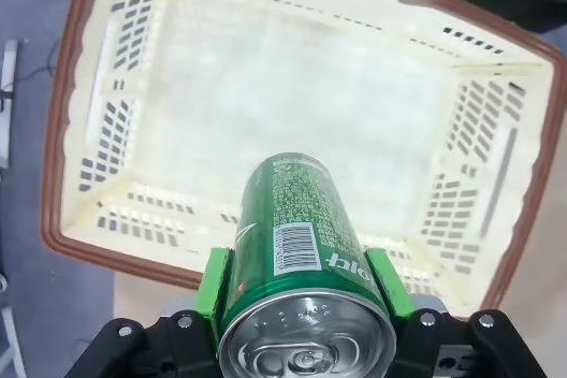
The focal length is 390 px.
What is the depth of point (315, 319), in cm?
9.6
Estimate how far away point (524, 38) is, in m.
0.25
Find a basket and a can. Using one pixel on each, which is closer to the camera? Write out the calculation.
Basket: at (220, 49), depth ≈ 43.3 cm
Can: at (306, 329), depth ≈ 9.6 cm
Depths: 9.6 < 43.3
Closer to the camera: can
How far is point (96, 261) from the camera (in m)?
0.27
